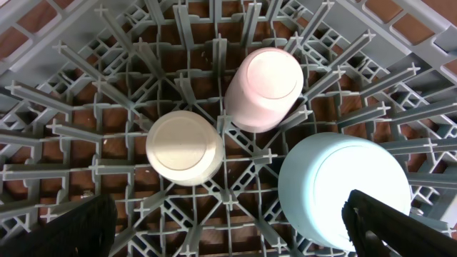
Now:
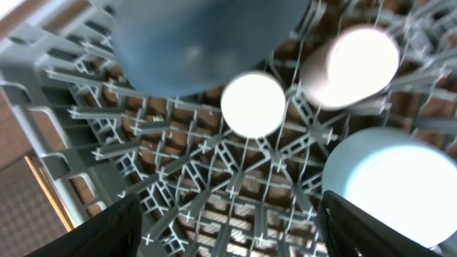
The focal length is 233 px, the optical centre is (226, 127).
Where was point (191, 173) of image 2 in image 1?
[139, 248]
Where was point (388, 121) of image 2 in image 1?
[317, 128]
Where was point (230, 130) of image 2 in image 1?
[172, 183]
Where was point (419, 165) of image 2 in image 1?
[357, 157]
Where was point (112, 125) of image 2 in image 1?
[23, 223]
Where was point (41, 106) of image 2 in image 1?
out of view
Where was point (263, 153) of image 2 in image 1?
[215, 196]
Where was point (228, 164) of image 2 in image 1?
[181, 222]
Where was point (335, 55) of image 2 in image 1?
[248, 76]
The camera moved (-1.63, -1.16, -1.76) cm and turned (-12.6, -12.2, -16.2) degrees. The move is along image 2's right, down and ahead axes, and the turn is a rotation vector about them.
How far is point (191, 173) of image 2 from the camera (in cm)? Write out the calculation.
Same point in image 1: (139, 248)
Lens distortion: small
Corrected for the turn = (139, 248) rotated by (12.6, 12.2, 16.2) degrees = (176, 166)
Shift in x = 176 − 191 = -15 px
Pixels from centre = 176 − 226 = -50 px
Depth = (focal length × move right − pixels from centre × move ahead) ÷ shift = (233 × (-1.63) − (-50) × (-1.76)) ÷ (-15) = (-379.79 − 88) ÷ (-15) = -467.79 ÷ (-15) = 31.2 cm
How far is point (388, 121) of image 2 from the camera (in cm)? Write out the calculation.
Same point in image 1: (317, 128)
Lens distortion: small
Corrected for the turn = (317, 128) rotated by (12.6, 12.2, 16.2) degrees = (385, 110)
Shift in y = 110 − 121 = -11 px
Pixels from centre = 110 − 127 = -17 px
Depth = (focal length × move down − pixels from centre × move ahead) ÷ shift = (233 × (-1.16) − (-17) × (-1.76)) ÷ (-11) = (-270.28 − 29.92) ÷ (-11) = -300.2 ÷ (-11) = 27.3 cm
